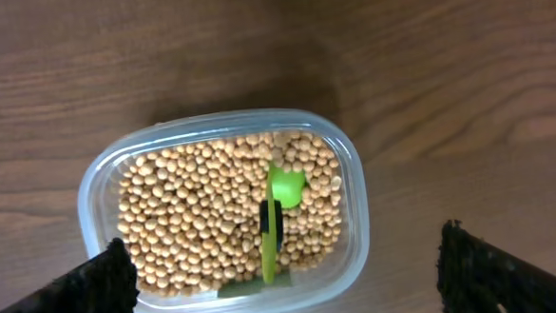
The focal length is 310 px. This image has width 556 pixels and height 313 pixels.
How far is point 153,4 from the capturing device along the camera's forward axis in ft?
0.72

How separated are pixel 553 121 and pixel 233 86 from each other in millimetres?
264

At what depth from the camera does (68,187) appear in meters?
0.24

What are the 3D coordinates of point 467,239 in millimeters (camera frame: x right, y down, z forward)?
(52, 23, 84)

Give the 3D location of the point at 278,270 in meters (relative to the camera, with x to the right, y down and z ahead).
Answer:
(0.000, 0.075, 0.203)

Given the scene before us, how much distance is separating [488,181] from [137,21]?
0.31 m

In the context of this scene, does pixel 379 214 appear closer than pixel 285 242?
No

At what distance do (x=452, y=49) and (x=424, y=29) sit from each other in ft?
0.09

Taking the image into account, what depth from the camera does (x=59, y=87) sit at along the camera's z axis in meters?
0.23

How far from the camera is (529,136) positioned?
25.4 cm

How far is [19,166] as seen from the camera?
0.23 metres

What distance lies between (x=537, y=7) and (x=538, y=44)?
1.11 inches

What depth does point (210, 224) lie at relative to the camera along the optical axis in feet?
0.63

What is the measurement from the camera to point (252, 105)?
23.5 cm

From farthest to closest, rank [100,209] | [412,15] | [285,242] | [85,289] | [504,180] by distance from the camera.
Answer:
1. [504,180]
2. [412,15]
3. [285,242]
4. [100,209]
5. [85,289]

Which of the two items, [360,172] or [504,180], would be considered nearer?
[360,172]

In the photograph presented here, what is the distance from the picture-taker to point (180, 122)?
17.1cm

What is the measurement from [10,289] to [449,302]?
31.3 centimetres

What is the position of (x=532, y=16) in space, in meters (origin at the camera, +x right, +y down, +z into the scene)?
(0.200, -0.110, 0.239)

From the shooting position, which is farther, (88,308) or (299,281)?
(299,281)

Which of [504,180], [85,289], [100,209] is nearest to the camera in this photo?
[85,289]

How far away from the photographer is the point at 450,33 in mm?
237

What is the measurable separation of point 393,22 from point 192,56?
0.504 ft
